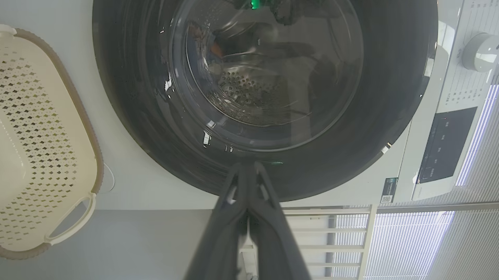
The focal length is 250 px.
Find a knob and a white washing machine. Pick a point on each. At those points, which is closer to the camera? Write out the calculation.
Knob: at (485, 48), depth: about 36.5 cm
White washing machine: at (402, 161), depth: about 47.5 cm
Comparison: 36.5 < 47.5
Answer: knob
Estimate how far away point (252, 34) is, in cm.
39.8
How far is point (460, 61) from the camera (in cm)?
38.6
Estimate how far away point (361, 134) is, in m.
0.415
